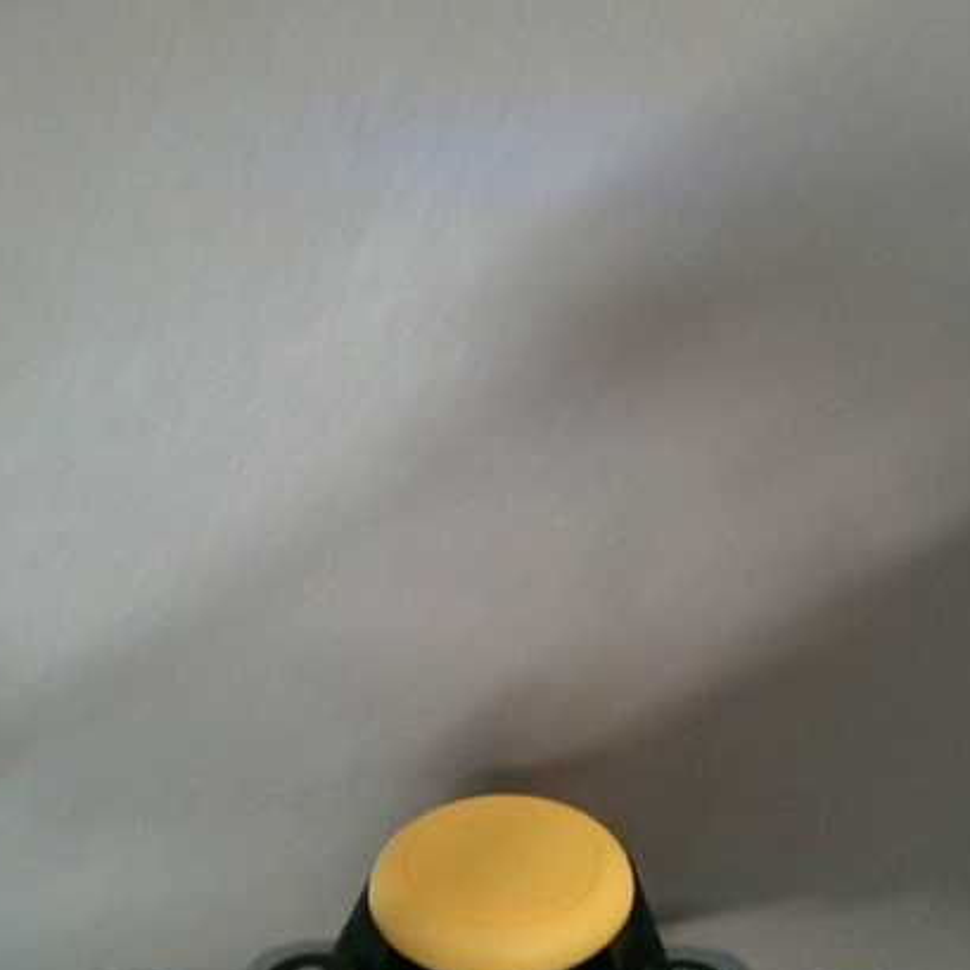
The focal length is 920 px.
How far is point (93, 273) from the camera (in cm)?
14.6
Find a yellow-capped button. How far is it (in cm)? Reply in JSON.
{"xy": [499, 888], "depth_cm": 12.8}
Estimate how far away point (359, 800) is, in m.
0.17
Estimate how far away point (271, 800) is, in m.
0.17
